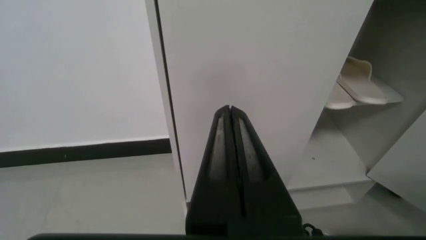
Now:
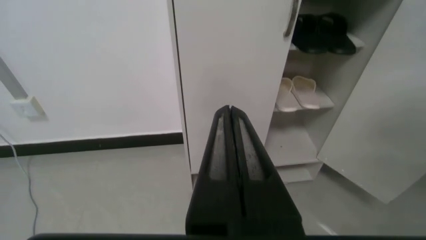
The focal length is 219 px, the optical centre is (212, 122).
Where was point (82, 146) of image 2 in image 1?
[41, 157]
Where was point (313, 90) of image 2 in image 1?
[367, 77]
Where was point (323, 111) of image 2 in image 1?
[383, 107]
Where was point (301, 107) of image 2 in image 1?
[357, 102]
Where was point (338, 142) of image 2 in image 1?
[413, 156]
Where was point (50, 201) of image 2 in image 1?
out of view
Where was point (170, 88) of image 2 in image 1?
[155, 76]
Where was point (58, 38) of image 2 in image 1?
out of view
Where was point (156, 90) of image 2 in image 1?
[135, 79]
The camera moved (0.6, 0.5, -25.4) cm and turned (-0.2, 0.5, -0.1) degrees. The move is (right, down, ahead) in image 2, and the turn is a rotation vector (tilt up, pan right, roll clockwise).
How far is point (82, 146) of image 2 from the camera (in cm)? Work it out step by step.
In image 1: (41, 157)
Lens distortion: small
With the camera's turn undone = (41, 157) rotated by (0.2, -0.5, 0.1) degrees = (38, 156)
Shift in x = 38 - 82 = -44 px
Pixels from centre = 38 - 212 = -174 px
Depth = (focal length * move right - pixels from centre * move ahead) / shift = (219 * 0.6 - (-174) * (-25.4)) / (-44) = (131.4 - 4419.6) / (-44) = -4288.2 / (-44) = 97.5 cm
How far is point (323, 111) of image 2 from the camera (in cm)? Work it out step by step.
In image 1: (383, 107)
Lens distortion: small
With the camera's turn undone = (383, 107) rotated by (0.2, -0.5, 0.1) degrees = (380, 107)
Shift in x = 380 - 323 = 57 px
Pixels from centre = 380 - 212 = 168 px
Depth = (focal length * move right - pixels from centre * move ahead) / shift = (219 * 0.6 - 168 * (-25.4)) / 57 = (131.4 - (-4267.2)) / 57 = 4398.6 / 57 = 77.2 cm
